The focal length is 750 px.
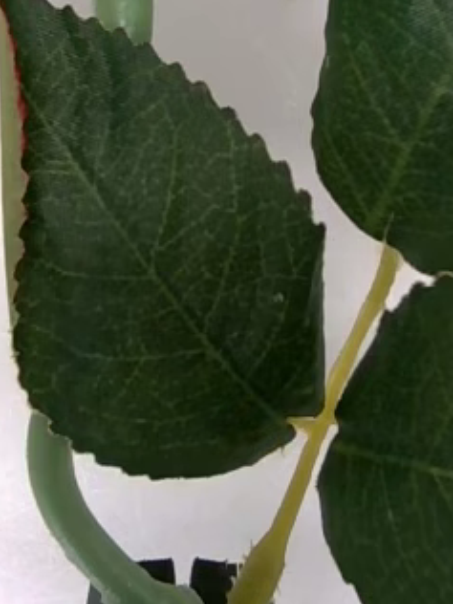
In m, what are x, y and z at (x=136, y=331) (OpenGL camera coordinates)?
(-0.009, -0.003, -0.074)

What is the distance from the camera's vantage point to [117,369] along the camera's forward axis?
0.075 meters

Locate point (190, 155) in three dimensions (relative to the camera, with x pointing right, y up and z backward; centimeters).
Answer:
(-0.4, 1.4, -7.2)

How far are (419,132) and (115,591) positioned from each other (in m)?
0.065

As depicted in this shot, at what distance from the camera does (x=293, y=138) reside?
16.1 cm

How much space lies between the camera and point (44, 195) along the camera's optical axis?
70mm

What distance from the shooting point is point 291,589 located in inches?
8.07

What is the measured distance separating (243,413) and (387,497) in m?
0.016

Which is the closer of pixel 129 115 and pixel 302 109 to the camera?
pixel 129 115

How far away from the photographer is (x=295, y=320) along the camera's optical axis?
0.079 meters

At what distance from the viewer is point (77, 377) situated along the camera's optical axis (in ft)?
0.245

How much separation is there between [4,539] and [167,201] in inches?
5.46

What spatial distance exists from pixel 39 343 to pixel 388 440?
0.034 metres

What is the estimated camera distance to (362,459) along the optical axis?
7.5cm

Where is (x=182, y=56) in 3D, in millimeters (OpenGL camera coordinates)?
(-9, 51, -150)

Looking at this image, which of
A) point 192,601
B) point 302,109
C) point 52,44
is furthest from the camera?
point 302,109

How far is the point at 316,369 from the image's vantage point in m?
0.082

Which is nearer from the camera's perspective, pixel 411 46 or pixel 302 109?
pixel 411 46

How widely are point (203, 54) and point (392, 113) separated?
0.087m

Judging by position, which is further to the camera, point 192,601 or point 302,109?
point 302,109

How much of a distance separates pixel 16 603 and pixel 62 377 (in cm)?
13.9

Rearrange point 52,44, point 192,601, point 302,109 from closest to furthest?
point 52,44 → point 192,601 → point 302,109

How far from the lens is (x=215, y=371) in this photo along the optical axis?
77mm
